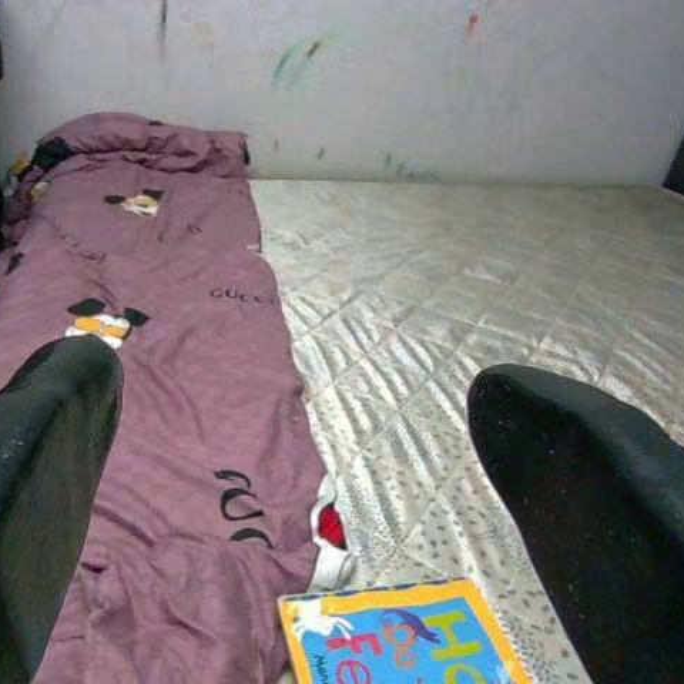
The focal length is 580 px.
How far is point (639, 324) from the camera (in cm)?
95.9
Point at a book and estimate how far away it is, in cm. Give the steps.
Pixel: (435, 633)
Opposite edges: (284, 631), (500, 631)
Span in the image = 500 − 284 = 216 px
Real span ≈ 18.5 cm
Depth = focal length × real span / span in the image = 580 × 18.5 / 216 = 49.7 cm
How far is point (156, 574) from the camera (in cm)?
44.4
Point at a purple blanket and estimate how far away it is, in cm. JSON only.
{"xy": [134, 228], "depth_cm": 106.5}
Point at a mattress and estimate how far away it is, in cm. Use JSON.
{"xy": [416, 285], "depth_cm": 101.7}
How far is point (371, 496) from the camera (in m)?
0.602
